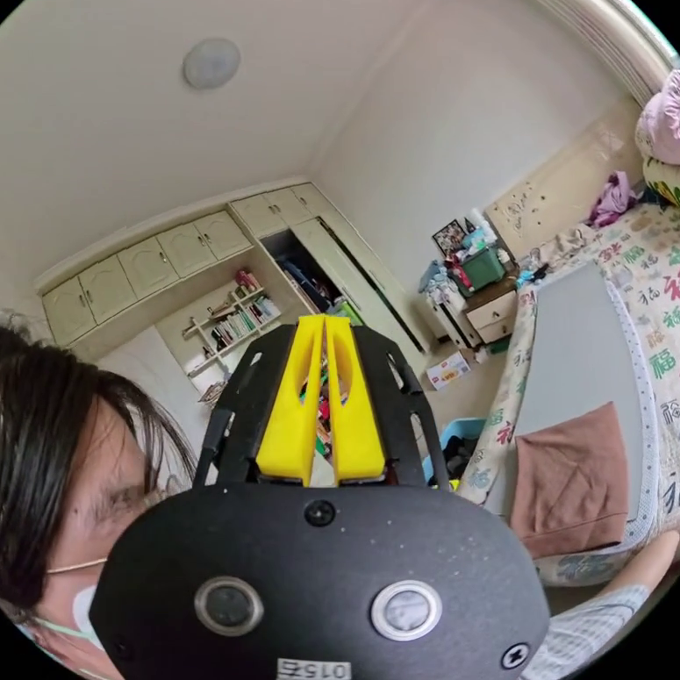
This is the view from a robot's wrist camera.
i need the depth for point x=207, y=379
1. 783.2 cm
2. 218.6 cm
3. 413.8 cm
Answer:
2.
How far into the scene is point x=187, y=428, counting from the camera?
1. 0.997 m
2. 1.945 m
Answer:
2.
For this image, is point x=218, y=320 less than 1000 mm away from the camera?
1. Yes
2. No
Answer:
2.
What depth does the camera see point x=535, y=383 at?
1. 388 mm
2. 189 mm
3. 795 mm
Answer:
3.
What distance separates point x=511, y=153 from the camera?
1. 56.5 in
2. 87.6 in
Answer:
1.
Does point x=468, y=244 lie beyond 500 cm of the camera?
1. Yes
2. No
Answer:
2.
